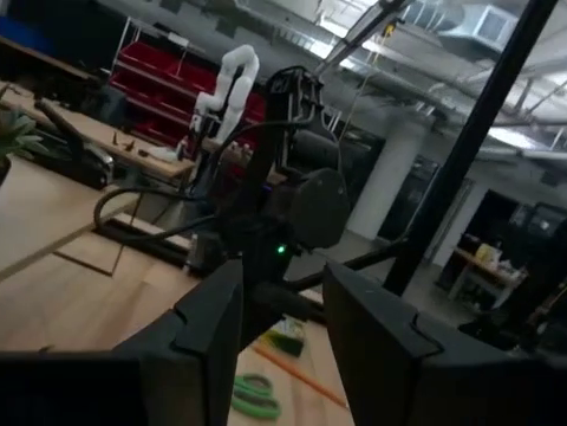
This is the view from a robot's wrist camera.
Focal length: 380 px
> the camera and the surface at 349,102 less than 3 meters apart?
Nope
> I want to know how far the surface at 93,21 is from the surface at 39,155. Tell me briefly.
4.83 meters or so.
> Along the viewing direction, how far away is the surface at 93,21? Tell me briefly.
It's 4.39 meters away.
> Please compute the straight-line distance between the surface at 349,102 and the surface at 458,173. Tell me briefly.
Roughly 4.61 meters in a straight line.
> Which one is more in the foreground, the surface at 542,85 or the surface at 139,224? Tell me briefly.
The surface at 139,224.
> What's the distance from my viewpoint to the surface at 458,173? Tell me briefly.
The surface at 458,173 sits about 0.80 meters away.
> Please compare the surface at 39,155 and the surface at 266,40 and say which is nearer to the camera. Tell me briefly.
That would be the surface at 39,155.
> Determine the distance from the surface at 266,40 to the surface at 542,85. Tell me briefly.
Around 3.24 meters.
